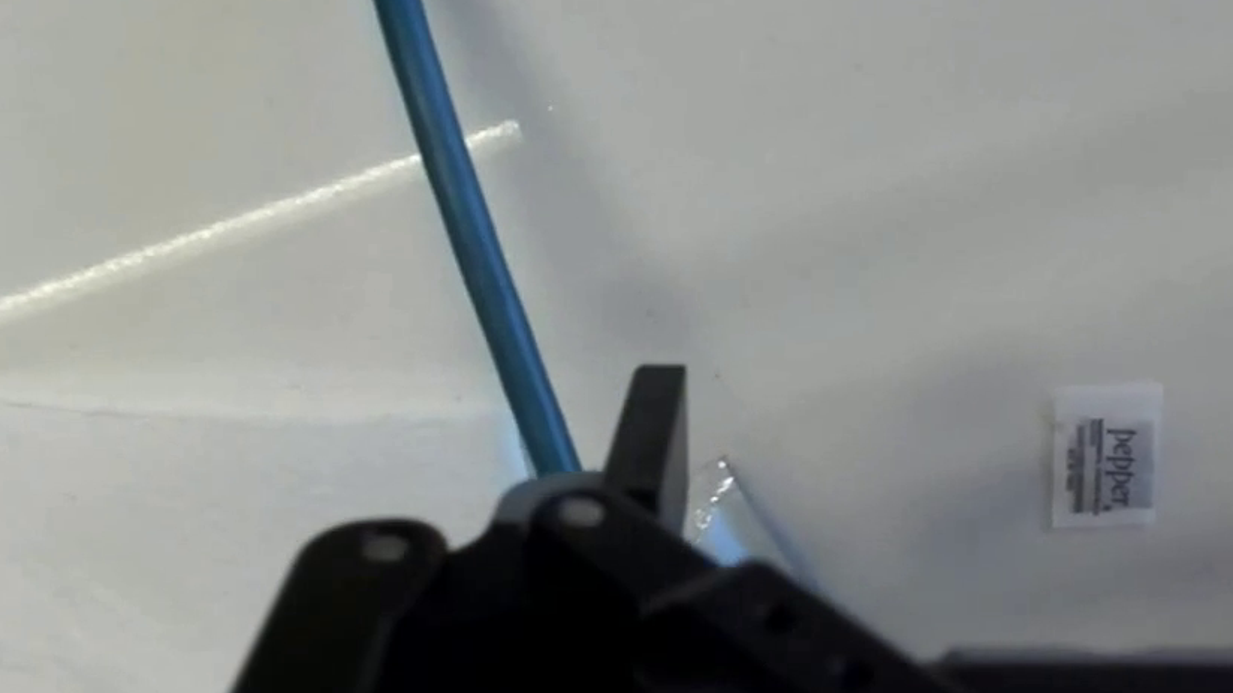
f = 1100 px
A straight line from the desk seen at (x=1152, y=129) to the lone white sachet seen at (x=1103, y=455) would be 7.9 cm long.
The camera sees the lone white sachet seen at (x=1103, y=455) at a depth of 26.3 cm.
To fit around the lone white sachet seen at (x=1103, y=455), the fingers should spread 2.6 cm.
